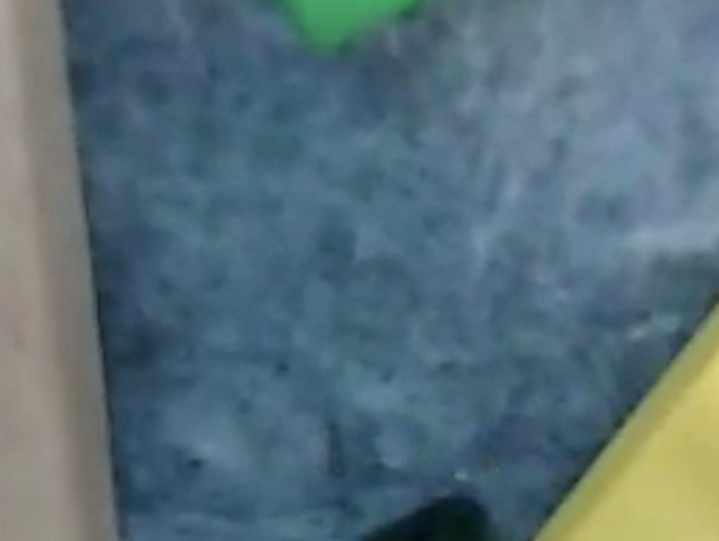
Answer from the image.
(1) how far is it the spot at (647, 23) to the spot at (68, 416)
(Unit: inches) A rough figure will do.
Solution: 2 inches
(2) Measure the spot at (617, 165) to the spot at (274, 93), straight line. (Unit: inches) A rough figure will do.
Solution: 1 inch
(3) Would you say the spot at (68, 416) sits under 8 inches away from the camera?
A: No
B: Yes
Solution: B
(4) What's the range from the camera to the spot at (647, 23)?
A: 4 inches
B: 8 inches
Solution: A
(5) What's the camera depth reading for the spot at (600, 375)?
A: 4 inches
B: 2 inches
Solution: A
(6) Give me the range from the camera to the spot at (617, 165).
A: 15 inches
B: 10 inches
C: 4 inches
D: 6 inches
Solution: C
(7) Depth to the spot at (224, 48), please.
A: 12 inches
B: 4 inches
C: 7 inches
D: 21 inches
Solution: B
